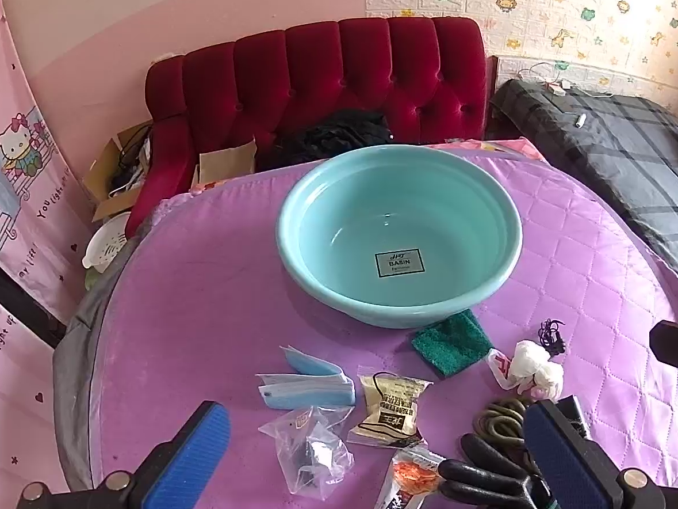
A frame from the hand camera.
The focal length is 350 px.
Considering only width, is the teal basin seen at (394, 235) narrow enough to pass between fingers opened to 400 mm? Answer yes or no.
Yes

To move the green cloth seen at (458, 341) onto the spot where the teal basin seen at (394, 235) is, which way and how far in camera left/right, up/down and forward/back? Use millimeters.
66 mm left, 136 mm up, 96 mm forward

